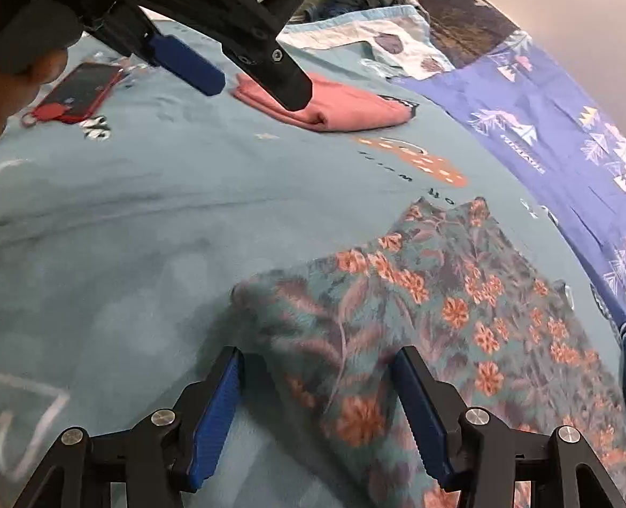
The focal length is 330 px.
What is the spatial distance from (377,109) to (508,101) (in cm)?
79.0

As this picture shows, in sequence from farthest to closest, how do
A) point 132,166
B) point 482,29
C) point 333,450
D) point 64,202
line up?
point 482,29, point 132,166, point 64,202, point 333,450

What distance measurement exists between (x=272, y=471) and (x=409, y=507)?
5.1 cm

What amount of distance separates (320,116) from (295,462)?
0.365m

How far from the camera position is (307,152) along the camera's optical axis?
27.9 cm

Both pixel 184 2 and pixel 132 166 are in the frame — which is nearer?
pixel 184 2

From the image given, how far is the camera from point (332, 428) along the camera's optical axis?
0.320 ft

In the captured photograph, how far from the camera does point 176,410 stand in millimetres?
76

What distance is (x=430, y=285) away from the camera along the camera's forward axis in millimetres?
157

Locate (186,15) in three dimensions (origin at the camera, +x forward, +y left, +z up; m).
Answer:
(0.085, 0.043, 0.083)

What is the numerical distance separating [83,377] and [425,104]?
748mm

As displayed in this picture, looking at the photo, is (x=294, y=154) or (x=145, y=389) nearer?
(x=145, y=389)

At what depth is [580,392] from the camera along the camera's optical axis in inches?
7.54

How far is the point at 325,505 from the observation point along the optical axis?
84mm

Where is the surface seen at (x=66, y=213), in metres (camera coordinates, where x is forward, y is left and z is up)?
(0.129, 0.121, 0.021)

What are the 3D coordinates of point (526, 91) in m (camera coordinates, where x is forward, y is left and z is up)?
(0.911, -0.767, 0.605)

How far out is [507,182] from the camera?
1.514 feet

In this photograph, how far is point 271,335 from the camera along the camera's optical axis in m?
0.107

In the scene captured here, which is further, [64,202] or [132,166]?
[132,166]

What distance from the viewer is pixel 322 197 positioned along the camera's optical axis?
0.209 metres

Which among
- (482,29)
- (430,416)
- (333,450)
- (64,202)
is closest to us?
(430,416)

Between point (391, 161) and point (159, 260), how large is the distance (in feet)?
0.865

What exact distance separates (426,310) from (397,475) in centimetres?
7.7
